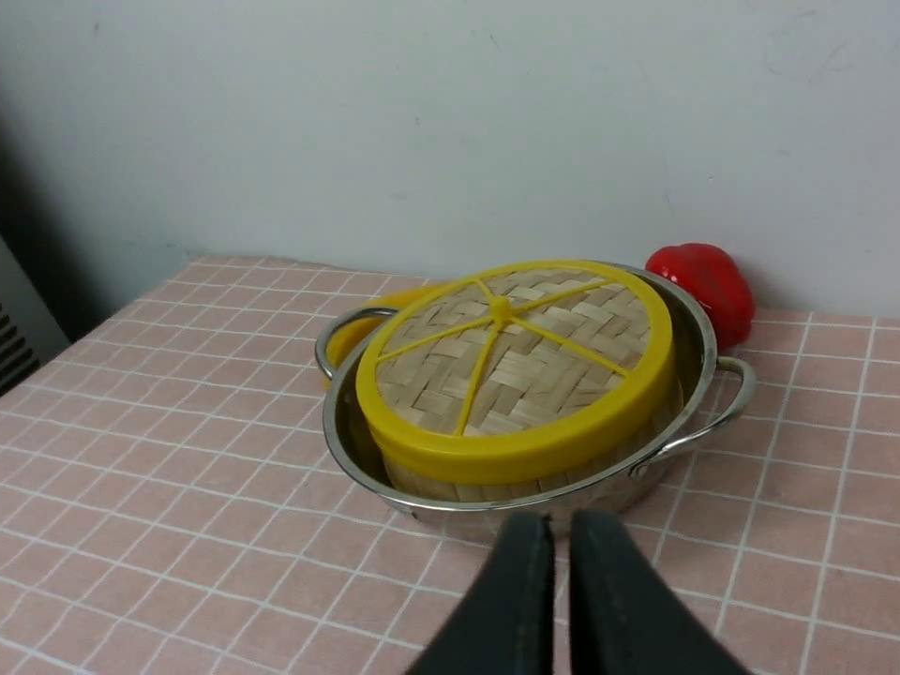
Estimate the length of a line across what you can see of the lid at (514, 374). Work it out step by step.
Real size ≈ 20.8 cm
Edge pixels: (366, 418), (671, 328)
Apparent size = √((671 − 366)² + (418 − 328)²) = 318 px
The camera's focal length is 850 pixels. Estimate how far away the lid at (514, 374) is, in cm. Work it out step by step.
Depth = focal length × real size ÷ apparent size = 850 × 20.8 ÷ 318 = 55.6 cm
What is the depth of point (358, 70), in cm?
75.3
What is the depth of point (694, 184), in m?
0.671
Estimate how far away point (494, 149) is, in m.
0.739
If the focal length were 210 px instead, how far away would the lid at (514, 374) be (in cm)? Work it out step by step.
Depth = focal length × real size ÷ apparent size = 210 × 20.8 ÷ 318 = 13.7 cm
